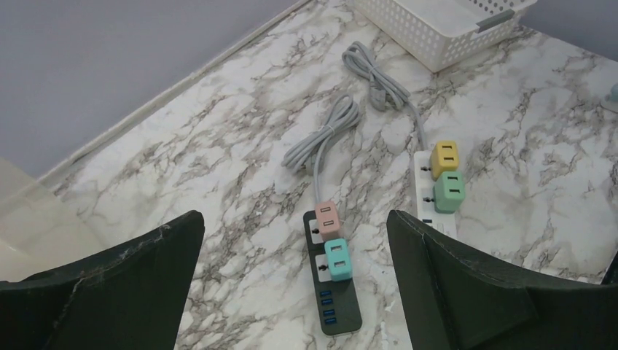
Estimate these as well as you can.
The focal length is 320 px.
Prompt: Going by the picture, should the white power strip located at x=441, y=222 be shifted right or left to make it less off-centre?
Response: left

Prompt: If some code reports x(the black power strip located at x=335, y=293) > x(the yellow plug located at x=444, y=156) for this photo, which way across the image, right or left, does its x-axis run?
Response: left

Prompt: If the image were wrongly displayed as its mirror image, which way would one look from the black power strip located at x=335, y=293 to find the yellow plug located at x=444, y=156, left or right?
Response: left

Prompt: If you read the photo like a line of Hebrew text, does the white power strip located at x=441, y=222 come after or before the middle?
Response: before

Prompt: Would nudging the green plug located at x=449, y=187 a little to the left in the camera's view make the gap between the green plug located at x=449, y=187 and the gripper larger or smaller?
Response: smaller

